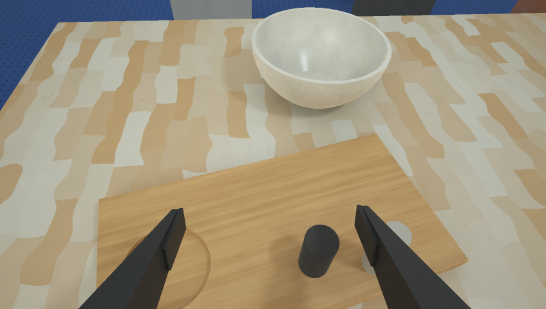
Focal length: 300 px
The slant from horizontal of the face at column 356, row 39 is 69°.
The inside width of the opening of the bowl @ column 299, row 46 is 4.5 inches.
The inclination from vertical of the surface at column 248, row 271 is 90°.
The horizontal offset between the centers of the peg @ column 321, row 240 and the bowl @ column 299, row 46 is 7.0 inches.
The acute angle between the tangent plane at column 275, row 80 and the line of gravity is 12°.
